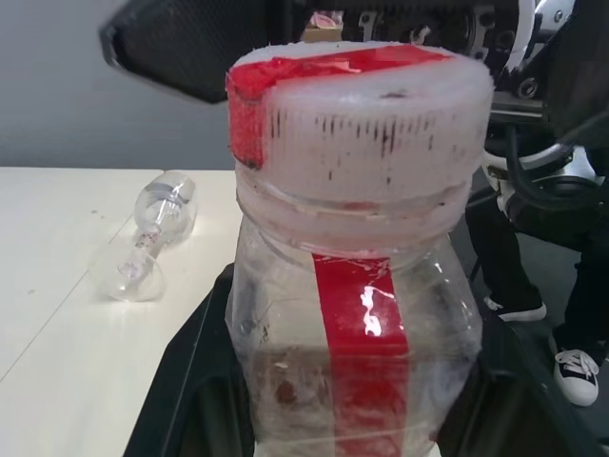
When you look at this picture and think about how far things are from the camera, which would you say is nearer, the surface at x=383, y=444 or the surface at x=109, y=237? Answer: The surface at x=383, y=444.
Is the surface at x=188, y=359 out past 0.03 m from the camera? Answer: Yep.
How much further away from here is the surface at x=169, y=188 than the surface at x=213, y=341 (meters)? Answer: 0.346 m.
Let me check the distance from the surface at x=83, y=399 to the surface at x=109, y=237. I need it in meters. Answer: 0.209 m.
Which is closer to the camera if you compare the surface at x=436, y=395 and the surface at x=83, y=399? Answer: The surface at x=436, y=395.
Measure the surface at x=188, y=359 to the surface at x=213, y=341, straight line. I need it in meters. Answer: 0.005 m.
